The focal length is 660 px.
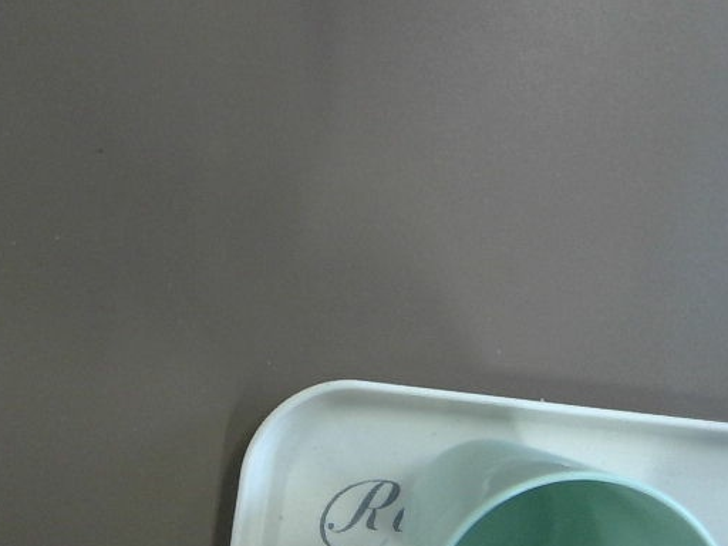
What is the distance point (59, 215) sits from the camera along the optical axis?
22.0 centimetres

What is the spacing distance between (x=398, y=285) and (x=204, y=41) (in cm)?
10.7

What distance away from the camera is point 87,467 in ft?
0.726

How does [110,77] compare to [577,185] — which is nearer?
[110,77]

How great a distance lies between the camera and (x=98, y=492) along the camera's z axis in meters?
0.222

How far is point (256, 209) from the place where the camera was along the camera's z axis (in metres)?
0.229

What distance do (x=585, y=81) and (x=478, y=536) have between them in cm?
16.9

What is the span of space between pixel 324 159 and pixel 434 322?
0.069 meters

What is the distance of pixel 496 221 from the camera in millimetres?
239

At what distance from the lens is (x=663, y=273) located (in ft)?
0.812

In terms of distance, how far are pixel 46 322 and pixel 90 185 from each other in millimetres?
48

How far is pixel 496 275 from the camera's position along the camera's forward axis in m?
0.239

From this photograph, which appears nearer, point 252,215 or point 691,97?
point 252,215

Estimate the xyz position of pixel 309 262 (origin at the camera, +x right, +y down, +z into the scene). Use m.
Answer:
(-0.019, -0.004, 0.231)

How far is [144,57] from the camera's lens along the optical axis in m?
0.224

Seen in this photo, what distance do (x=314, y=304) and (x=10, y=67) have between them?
12.7 cm

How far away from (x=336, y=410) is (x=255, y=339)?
3.7 centimetres

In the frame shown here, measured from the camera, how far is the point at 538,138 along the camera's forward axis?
0.242m

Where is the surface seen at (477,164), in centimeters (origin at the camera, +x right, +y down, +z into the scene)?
(4.1, -3.9, 23.9)

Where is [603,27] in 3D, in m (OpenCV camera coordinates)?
(0.089, -0.091, 0.245)
